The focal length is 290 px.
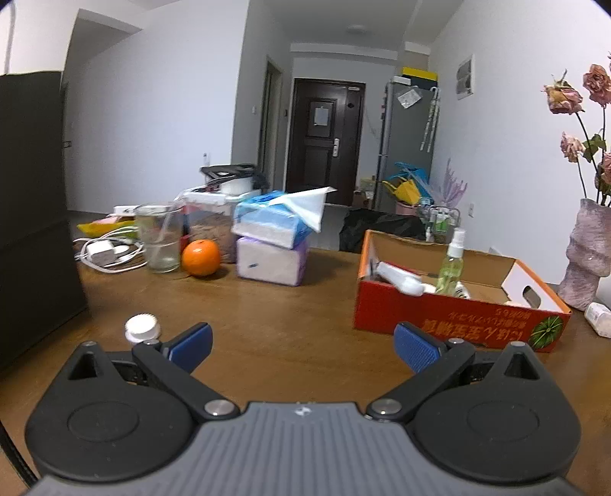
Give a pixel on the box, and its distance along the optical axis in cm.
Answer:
(455, 319), 31.1 cm

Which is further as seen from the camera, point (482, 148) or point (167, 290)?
point (482, 148)

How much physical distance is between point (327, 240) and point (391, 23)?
2.88 meters

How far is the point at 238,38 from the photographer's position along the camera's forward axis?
6.956 ft

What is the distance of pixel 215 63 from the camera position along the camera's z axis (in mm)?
2229

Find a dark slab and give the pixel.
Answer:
(34, 214)

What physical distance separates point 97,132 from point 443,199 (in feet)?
12.78

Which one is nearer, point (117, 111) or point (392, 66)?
point (117, 111)

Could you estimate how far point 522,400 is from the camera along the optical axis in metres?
0.05

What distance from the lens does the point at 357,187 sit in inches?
181.29

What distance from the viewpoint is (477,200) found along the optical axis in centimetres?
159.7

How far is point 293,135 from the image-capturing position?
4.47 meters

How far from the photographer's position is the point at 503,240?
123.1cm

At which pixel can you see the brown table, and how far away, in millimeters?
(286, 305), 394 millimeters

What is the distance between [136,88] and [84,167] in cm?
128.2

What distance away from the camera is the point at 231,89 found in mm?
2321

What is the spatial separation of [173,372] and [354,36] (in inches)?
178.36

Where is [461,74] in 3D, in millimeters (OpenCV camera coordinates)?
(1274, -1461, 1730)

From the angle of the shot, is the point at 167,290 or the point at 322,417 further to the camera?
the point at 167,290

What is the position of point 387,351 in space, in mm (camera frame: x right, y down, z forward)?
(96, 114, 312)

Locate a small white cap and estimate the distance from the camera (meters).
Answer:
[141,327], 0.282 meters
